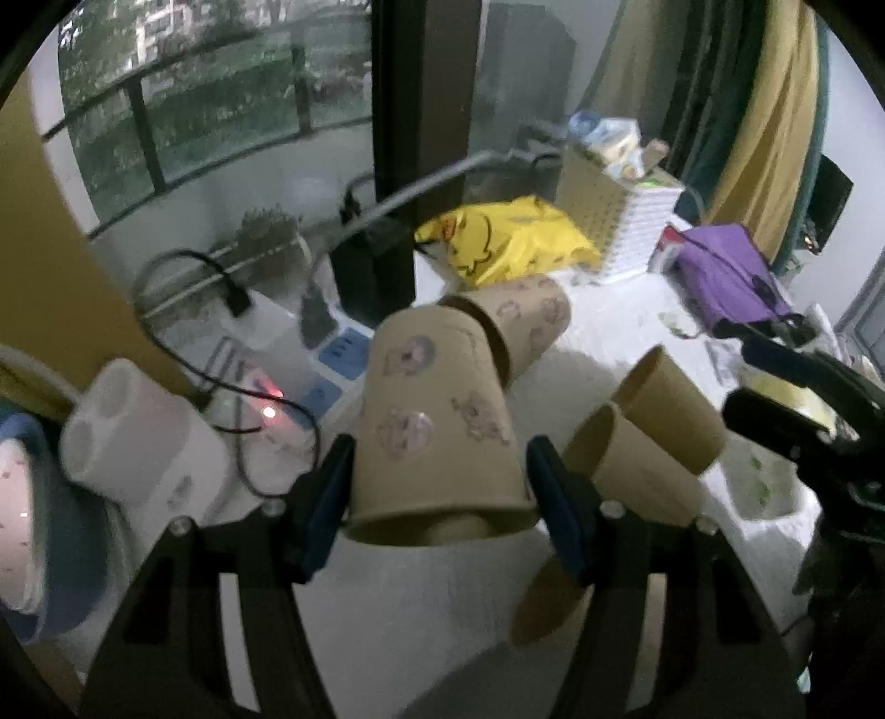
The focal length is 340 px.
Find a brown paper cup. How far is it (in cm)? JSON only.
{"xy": [437, 468], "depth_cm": 8.5}
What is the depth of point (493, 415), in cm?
10.6
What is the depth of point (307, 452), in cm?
18.6
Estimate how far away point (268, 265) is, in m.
0.282
